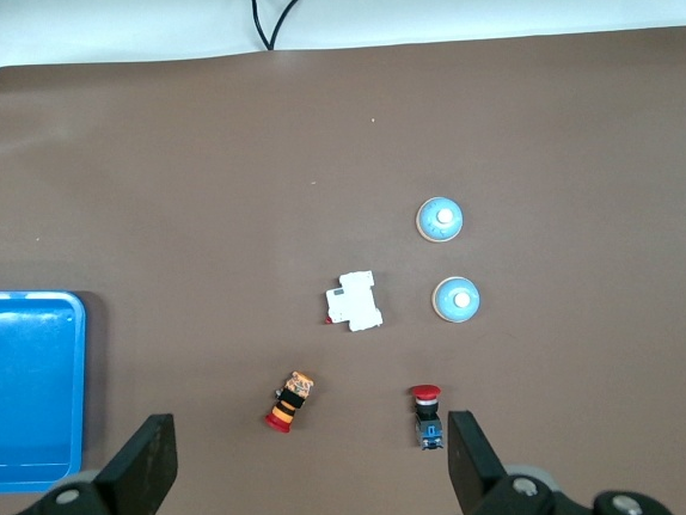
Q: please estimate depth for point (251, 91)
A: 678 mm
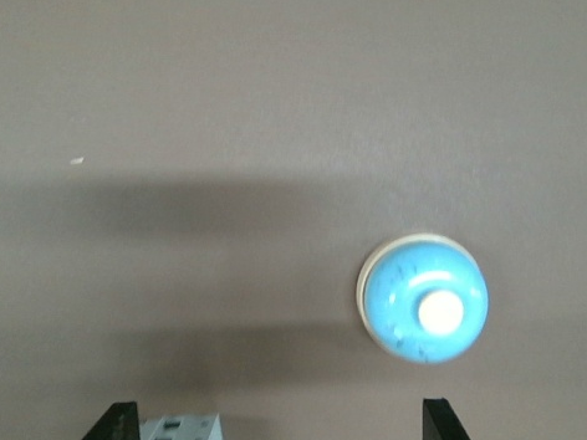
Q: please estimate depth for point (483, 387)
A: 252 mm
